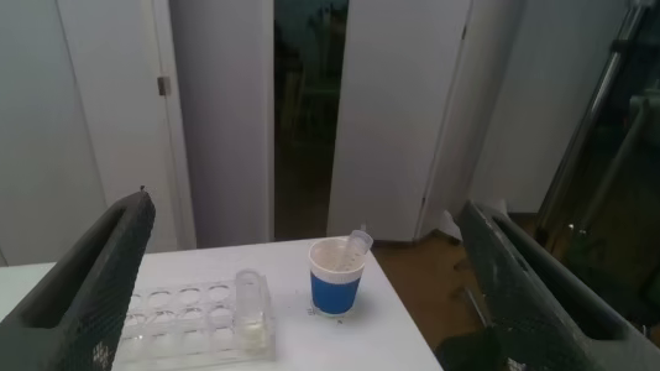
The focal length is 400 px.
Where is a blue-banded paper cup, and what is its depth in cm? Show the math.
Location: (334, 285)
Endpoints: (336, 238), (336, 314)
Span in pixels = 314 − 238 = 76 px
True span ≈ 10.5 cm
Depth = focal length × true span / span in pixels = 400 × 10.5 / 76 = 55.3 cm
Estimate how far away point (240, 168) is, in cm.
129.8
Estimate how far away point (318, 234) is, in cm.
199.6
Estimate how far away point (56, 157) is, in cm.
128.1
